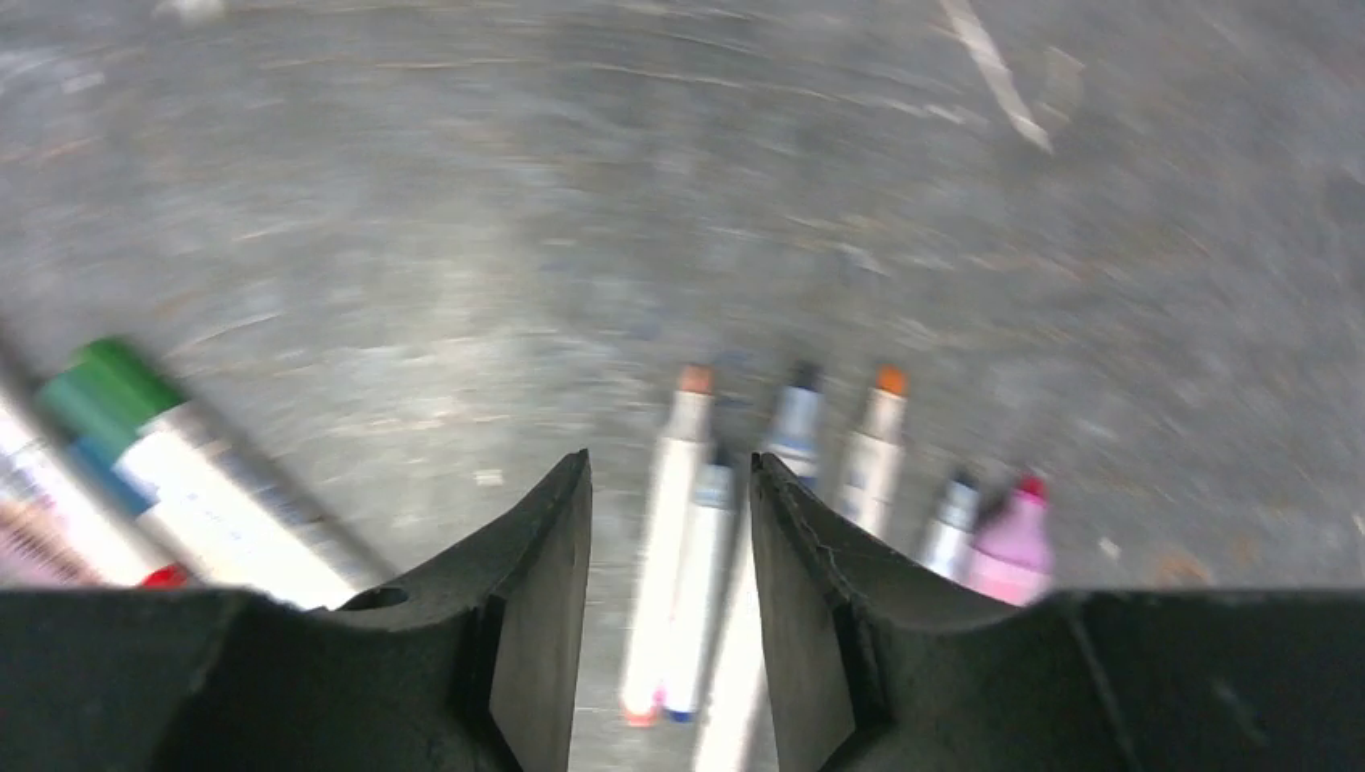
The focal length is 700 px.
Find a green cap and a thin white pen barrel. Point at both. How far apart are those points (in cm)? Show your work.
Green cap: pixel (92, 417), depth ~ 20.5 cm
Thin white pen barrel: pixel (709, 521), depth ~ 21.0 cm
Offset across the image ~ 18.6 cm
Depth offset = 21.0 - 20.5 = 0.5 cm
Total distance = sqrt(offset across the image**2 + depth offset**2) = sqrt(18.6**2 + 0.5**2) = 18.6 cm
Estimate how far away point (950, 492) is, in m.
0.204
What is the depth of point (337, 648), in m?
0.043
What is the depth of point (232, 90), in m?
0.200
